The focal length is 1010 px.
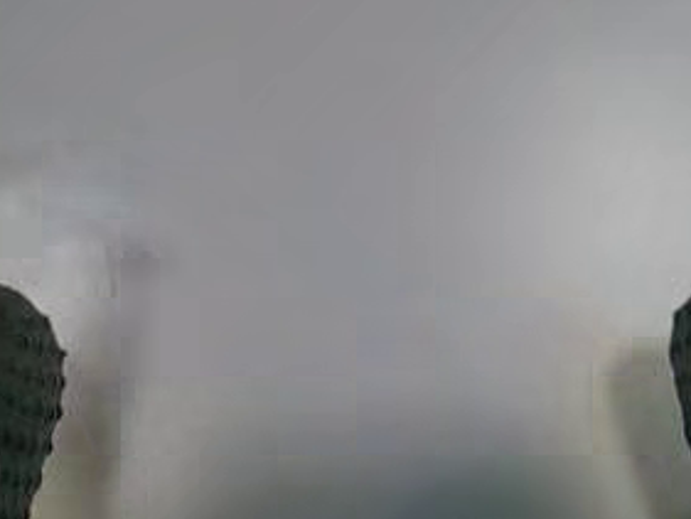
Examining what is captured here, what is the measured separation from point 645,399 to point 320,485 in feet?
0.14

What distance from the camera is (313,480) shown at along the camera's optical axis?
0.13 metres

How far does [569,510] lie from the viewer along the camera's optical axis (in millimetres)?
120

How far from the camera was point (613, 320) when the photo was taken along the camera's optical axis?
0.14 m

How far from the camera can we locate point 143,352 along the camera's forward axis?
0.485 feet

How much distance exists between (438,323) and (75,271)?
0.06 metres

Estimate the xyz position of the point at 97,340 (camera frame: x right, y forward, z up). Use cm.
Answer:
(-3.8, 15.0, -1.3)

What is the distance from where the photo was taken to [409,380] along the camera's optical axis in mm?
136

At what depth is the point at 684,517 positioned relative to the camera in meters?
0.12

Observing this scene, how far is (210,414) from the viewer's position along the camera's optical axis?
0.14 metres

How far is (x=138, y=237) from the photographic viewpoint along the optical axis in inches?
6.30

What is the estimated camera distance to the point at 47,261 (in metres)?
0.16

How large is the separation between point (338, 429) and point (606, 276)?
0.140 ft

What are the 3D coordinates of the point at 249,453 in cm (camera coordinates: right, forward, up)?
(-1.3, 13.4, -2.7)

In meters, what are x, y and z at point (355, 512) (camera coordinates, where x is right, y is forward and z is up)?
(0.001, 0.125, -0.032)
